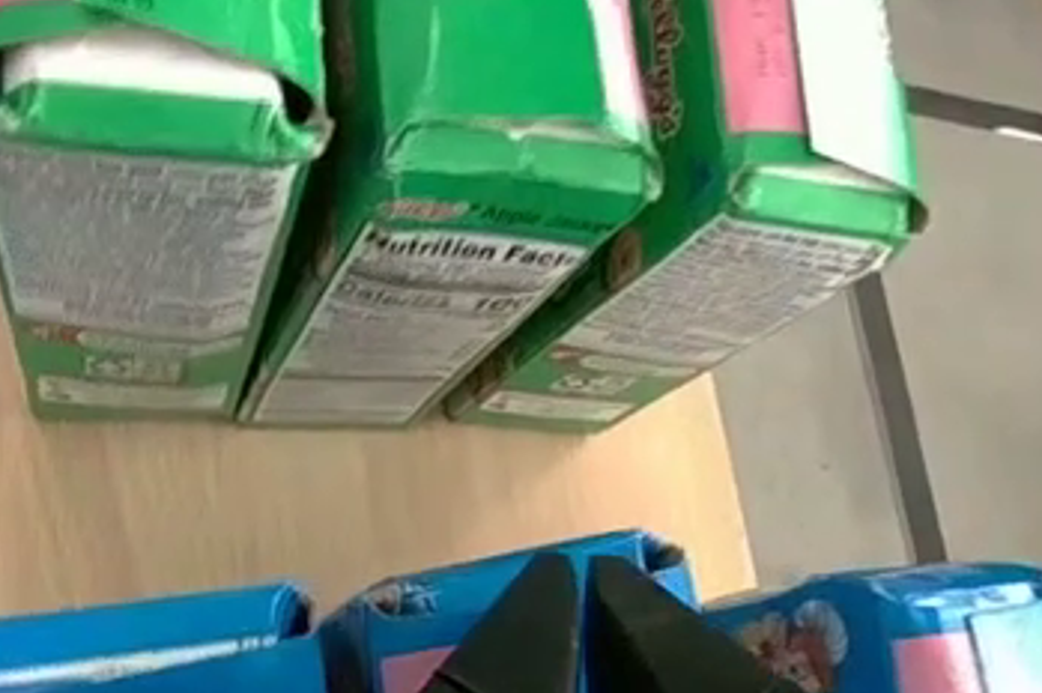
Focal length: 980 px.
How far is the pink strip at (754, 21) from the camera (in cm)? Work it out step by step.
Physical span: about 1.2 cm
Endpoints: (714, 26), (788, 17)
Apparent span = sqrt((788 - 714)^2 + (26 - 17)^2) = 75 px
Depth = focal length * physical span / apparent span = 980 * 1.2 / 75 = 15.7 cm
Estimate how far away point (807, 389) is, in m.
1.600
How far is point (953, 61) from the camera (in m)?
2.018
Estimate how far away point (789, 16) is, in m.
0.150
